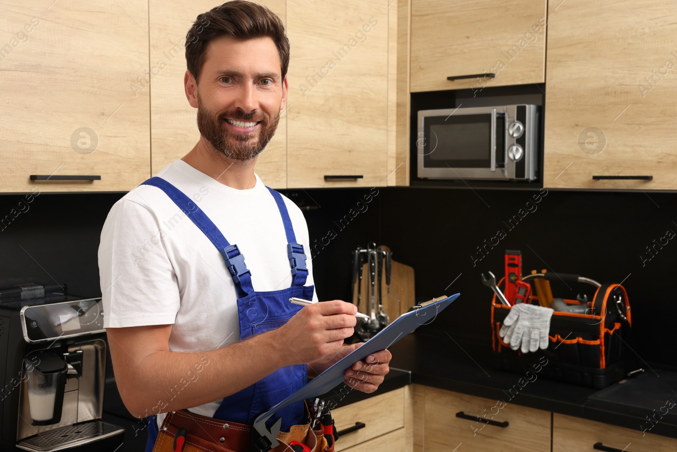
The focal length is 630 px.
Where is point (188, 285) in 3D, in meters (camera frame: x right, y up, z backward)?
(-0.23, -0.09, -0.99)

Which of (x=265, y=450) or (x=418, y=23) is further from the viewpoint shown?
(x=418, y=23)

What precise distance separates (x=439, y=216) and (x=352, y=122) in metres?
0.65

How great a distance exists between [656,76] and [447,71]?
2.18 feet

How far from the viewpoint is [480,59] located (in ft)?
6.91

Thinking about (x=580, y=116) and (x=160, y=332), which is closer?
(x=160, y=332)

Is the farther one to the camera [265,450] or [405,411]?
[405,411]

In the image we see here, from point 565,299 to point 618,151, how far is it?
59 centimetres

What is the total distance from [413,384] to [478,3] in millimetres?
1271

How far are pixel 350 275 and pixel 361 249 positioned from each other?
0.12 m

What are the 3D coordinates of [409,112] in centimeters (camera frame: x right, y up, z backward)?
(26, 41, -230)

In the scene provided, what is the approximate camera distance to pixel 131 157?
1.58 meters

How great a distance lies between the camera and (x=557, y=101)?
1.97m

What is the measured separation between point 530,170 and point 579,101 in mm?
255

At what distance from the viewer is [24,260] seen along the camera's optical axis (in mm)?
1715

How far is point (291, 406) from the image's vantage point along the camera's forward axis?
1.12 metres

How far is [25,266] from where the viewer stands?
1.71 m

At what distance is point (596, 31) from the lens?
187 cm

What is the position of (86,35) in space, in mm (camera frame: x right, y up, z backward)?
(-581, 438, -1461)

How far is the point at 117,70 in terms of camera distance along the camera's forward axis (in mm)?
1528

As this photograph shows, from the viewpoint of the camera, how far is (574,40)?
1.92 m

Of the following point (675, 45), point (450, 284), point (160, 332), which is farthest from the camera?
point (450, 284)

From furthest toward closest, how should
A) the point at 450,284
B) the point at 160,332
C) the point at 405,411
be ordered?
the point at 450,284, the point at 405,411, the point at 160,332
